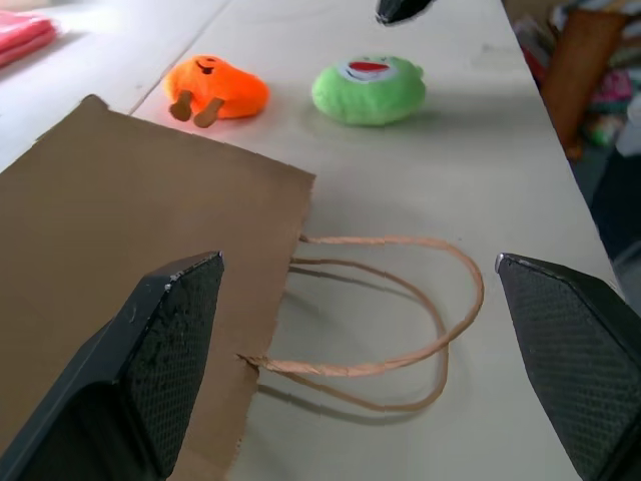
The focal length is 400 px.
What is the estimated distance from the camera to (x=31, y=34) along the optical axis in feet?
1.576

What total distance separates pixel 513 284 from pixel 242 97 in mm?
309

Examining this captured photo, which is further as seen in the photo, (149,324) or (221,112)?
(221,112)

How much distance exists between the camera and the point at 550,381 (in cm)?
7.8

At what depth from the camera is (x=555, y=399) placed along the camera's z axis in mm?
76

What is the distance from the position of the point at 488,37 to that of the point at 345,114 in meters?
0.290

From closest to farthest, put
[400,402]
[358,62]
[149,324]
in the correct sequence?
[149,324] < [400,402] < [358,62]

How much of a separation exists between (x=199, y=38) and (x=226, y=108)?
239mm

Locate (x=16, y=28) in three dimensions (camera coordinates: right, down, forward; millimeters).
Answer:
(-371, -264, 480)

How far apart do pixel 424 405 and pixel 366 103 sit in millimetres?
242

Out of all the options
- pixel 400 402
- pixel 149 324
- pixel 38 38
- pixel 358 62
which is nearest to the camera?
pixel 149 324

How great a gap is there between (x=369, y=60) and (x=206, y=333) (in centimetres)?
32.5

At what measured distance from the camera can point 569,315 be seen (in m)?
0.072

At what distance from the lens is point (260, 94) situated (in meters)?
0.359

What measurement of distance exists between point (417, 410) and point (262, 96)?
0.294 meters

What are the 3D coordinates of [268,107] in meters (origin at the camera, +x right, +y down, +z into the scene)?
(-0.049, -0.132, 0.385)

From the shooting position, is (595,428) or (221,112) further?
(221,112)

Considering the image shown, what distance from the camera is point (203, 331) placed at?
8.6 centimetres

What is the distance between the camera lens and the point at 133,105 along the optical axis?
0.401 meters

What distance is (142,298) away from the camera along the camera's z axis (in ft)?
0.225

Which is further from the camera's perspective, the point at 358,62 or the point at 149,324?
the point at 358,62

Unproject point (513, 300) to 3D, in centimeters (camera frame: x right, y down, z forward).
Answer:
(4.6, 1.4, 9.3)

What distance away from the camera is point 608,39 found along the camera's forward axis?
935 millimetres
